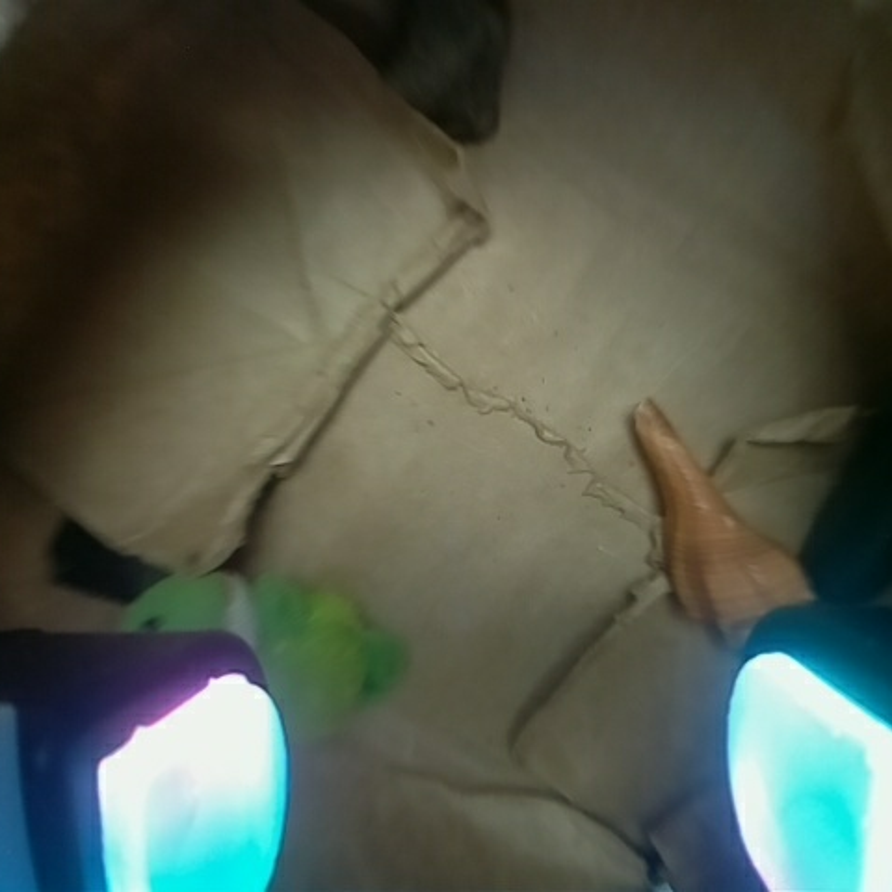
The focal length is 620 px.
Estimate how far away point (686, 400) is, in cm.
17.7
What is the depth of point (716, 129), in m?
0.158
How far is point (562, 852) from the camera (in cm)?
17.6
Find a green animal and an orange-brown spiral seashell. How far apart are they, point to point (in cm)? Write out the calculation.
Green animal: at (313, 638), depth ~ 15.3 cm
Orange-brown spiral seashell: at (703, 530), depth ~ 16.3 cm
Difference in the image plane ~ 10.5 cm
Depth difference = 16.3 - 15.3 = 1.0 cm
Distance = sqrt(difference in the image plane**2 + depth difference**2) = sqrt(10.5**2 + 1.0**2) = 10.5 cm
